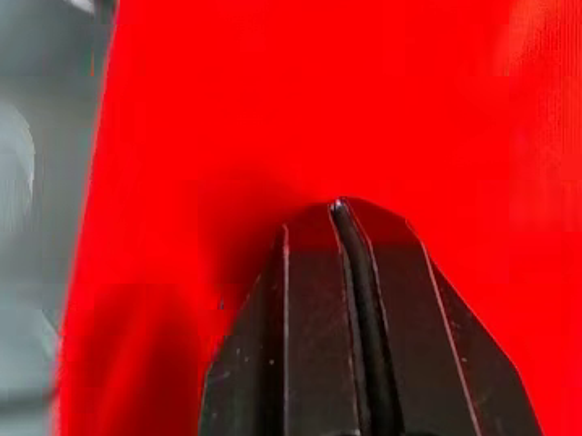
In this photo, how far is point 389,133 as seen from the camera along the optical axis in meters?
0.102

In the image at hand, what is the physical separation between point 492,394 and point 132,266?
0.051 metres

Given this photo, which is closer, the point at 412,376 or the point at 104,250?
the point at 412,376

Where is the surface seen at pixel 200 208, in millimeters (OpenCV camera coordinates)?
(-13, -2, 93)

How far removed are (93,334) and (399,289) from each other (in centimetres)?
4.4

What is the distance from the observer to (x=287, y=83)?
99 millimetres

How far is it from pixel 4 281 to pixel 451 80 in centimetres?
18.3

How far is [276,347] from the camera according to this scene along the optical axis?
65 millimetres

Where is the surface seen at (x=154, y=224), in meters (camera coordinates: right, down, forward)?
(-0.019, 0.001, 0.091)

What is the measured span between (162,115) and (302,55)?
0.080 feet

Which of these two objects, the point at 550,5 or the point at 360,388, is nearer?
the point at 360,388

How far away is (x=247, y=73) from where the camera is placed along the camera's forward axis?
9.7 cm

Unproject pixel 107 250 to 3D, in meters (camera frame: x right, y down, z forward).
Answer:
(-0.026, 0.004, 0.090)

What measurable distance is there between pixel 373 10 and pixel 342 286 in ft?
0.176

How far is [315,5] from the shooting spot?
10.1 cm

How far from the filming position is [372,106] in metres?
0.102

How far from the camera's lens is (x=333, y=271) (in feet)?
0.236

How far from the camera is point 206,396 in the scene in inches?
2.48

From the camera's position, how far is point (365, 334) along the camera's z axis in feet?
0.222

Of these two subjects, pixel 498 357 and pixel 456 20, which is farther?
pixel 456 20

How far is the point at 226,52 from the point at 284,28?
1.1 cm
